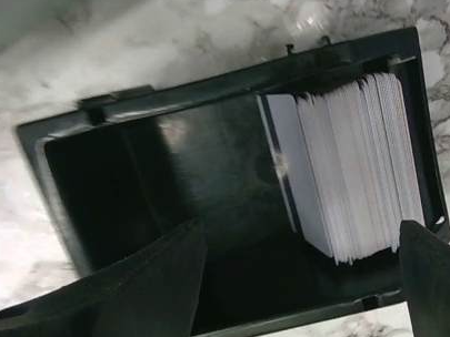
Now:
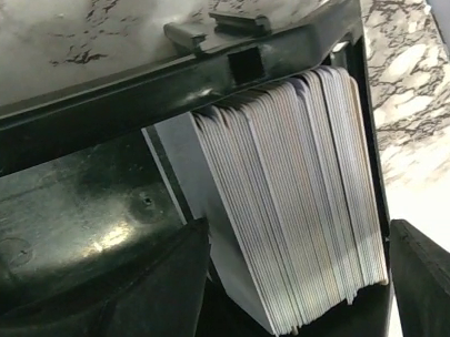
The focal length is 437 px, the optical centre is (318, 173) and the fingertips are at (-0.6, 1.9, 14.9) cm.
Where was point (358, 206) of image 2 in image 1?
[401, 172]
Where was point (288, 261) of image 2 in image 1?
[348, 205]
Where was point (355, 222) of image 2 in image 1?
[398, 184]
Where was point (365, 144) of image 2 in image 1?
[407, 127]
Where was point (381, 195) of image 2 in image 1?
[436, 180]
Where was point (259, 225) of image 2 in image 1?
[330, 175]
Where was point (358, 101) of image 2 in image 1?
[402, 96]
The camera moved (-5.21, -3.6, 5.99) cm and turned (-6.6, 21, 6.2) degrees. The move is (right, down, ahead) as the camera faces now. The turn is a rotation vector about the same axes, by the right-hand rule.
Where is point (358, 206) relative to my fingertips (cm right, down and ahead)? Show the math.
Same point in image 1: (401, 172)
Lens distortion: small
Corrected for the turn = (401, 172) rotated by (6.6, -21, -6.2) degrees = (236, 121)
Parallax in x = 236 - 358 = -122 px
Pixels from centre = 236 - 318 = -82 px
Depth = (focal length * move right - pixels from centre * move ahead) / parallax = (437 * (-5.21) - (-82) * 5.99) / (-122) = (-2276.77 - (-491.18)) / (-122) = -1785.59 / (-122) = 14.6 cm
Right of the camera = (x - centre x) * depth / focal length = (358 - 318) * 14.6 / 437 = 1.3 cm
Down from the camera = (y - centre y) * depth / focal length = (206 - 173) * 14.6 / 437 = 1.1 cm
From the fingertips = (right, down, depth) - fingertips = (1.3, 1.1, 14.6) - (-0.6, 1.9, 14.9) = (1.9, -0.8, -0.3) cm
Between the fingers? yes
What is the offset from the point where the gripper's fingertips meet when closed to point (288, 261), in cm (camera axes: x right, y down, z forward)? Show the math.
Same point in image 1: (348, 205)
Lens distortion: small
Corrected for the turn = (348, 205) rotated by (6.6, -21, -6.2) degrees = (185, 160)
Parallax in x = 185 - 288 = -103 px
Pixels from centre = 185 - 318 = -133 px
Depth = (focal length * move right - pixels from centre * move ahead) / parallax = (437 * (-5.21) - (-133) * 5.99) / (-103) = (-2276.77 - (-796.67)) / (-103) = -1480.1 / (-103) = 14.4 cm
Right of the camera = (x - centre x) * depth / focal length = (288 - 318) * 14.4 / 437 = -1.0 cm
Down from the camera = (y - centre y) * depth / focal length = (261 - 173) * 14.4 / 437 = 2.9 cm
From the fingertips = (right, down, depth) - fingertips = (-1.0, 2.9, 14.4) - (-0.6, 1.9, 14.9) = (-0.4, 1.0, -0.5) cm
Between the fingers? yes
